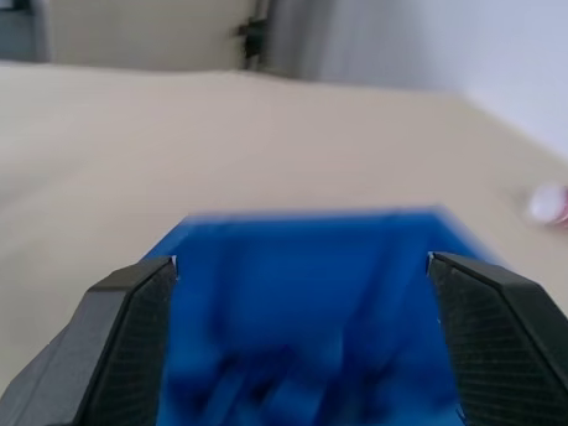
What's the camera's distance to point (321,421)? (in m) 0.219 metres.
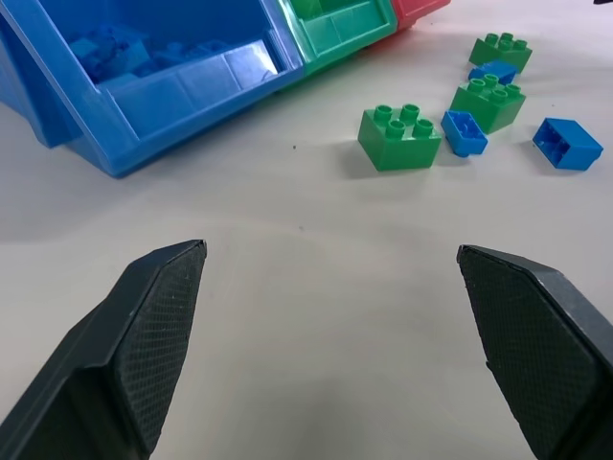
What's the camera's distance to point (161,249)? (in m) 0.086 metres.
